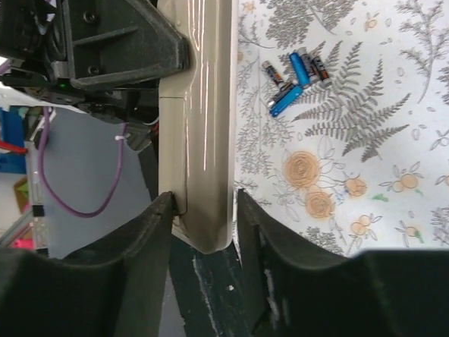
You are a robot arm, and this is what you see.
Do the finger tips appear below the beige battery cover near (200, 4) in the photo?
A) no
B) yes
B
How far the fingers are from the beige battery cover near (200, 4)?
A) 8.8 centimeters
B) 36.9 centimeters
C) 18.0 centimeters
A
